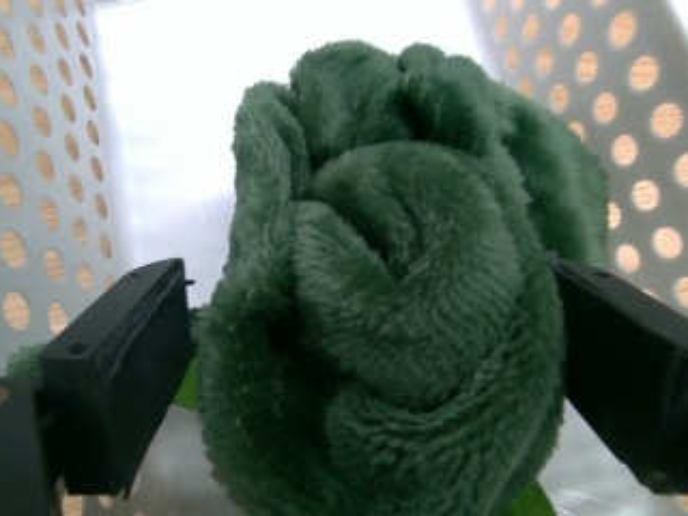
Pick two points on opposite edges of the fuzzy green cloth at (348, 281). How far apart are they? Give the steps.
Physical span ≈ 5.0 cm
Endpoints: (228, 257), (559, 323)
Span in the image = √((559 - 228)² + (323 - 257)²) = 338 px
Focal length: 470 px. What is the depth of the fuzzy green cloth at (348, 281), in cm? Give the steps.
Depth = focal length × physical span / span in the image = 470 × 5.0 / 338 = 7.0 cm
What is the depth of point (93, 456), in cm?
6.3
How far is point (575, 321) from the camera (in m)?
0.082
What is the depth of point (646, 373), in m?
0.067
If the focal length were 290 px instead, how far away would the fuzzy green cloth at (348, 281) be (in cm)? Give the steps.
Depth = focal length × physical span / span in the image = 290 × 5.0 / 338 = 4.3 cm
